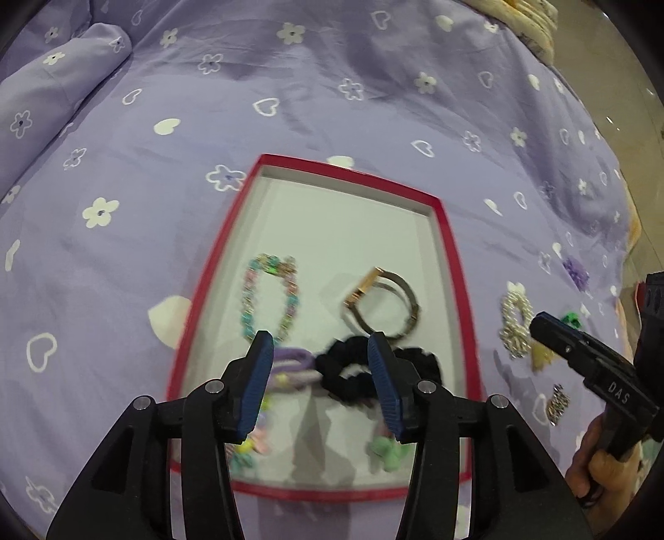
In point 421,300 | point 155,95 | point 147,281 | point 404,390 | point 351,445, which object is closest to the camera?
point 404,390

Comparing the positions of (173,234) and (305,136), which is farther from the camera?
(305,136)

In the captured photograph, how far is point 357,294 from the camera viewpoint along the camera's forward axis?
19.1 centimetres

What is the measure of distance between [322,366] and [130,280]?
163 mm

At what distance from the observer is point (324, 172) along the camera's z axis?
264 millimetres

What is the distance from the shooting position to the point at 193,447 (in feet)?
0.162

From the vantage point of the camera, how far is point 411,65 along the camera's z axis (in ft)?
1.007

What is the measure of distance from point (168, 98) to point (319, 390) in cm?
42.9

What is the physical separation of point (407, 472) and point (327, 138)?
371 millimetres

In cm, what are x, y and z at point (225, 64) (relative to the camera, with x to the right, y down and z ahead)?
(-15.1, -33.4, 28.7)

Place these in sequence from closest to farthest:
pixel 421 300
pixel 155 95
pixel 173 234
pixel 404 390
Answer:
pixel 404 390 < pixel 173 234 < pixel 421 300 < pixel 155 95

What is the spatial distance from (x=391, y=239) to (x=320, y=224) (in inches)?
2.91

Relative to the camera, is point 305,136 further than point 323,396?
Yes

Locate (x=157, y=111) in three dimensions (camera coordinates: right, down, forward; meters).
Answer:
(-0.237, -0.234, 0.260)

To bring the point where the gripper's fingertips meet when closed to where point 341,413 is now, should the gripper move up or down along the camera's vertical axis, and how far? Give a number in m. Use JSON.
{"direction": "down", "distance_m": 0.061}

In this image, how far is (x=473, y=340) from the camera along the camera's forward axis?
0.590ft

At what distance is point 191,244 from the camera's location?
19.6 centimetres

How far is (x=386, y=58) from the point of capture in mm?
299

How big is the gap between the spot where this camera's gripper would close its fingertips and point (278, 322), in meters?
0.062

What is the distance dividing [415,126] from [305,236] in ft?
0.971

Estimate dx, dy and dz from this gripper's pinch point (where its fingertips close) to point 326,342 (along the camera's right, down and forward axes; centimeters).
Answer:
(0.5, 1.5, 5.3)

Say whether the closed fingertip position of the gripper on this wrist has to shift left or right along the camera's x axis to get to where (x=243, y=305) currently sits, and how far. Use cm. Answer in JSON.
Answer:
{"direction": "left", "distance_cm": 5.7}

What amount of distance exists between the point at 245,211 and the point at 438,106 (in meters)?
0.392

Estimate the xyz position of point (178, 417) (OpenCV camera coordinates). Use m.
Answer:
(-0.046, 0.047, 0.064)

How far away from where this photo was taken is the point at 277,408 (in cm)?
15.1

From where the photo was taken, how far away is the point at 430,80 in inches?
12.80

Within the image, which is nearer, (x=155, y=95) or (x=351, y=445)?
(x=351, y=445)
